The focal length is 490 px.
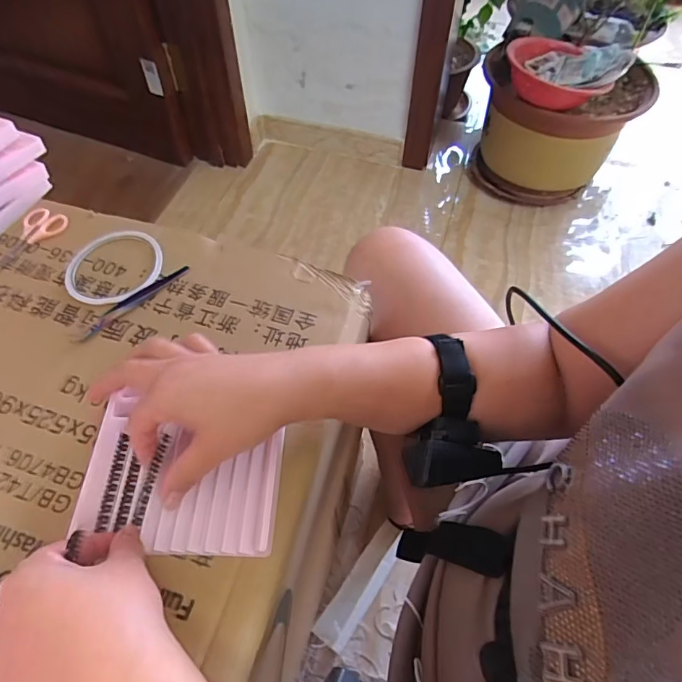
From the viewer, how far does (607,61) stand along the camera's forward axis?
1.08m

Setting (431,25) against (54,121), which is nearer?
(431,25)

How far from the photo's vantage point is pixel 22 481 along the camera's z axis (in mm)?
376

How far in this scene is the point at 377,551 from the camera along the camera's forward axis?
2.758 ft

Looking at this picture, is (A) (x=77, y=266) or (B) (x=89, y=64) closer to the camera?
(A) (x=77, y=266)

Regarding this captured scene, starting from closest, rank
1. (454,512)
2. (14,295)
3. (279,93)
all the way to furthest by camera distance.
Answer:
1. (454,512)
2. (14,295)
3. (279,93)

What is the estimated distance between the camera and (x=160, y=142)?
1453 millimetres

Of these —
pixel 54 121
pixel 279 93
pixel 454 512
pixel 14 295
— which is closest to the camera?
pixel 454 512

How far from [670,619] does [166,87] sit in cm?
146.5

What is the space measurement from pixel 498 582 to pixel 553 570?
95mm

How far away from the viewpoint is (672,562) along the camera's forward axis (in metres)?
0.22

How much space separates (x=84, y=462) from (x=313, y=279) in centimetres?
25.4

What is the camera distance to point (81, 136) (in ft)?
5.22

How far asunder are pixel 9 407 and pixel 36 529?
0.370 feet

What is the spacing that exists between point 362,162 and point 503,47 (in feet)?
1.54

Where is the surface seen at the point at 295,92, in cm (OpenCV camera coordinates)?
(-12.8, -70.6, 138.4)

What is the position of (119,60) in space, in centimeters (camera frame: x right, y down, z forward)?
(-57.1, -72.4, 125.8)

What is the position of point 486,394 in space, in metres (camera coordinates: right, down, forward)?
(0.108, 0.040, 0.362)

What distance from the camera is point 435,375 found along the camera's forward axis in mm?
353

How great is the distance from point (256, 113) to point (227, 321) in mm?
1212

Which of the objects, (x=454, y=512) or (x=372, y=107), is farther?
(x=372, y=107)

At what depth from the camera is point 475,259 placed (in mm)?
1261

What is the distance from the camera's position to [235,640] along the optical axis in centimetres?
31.9
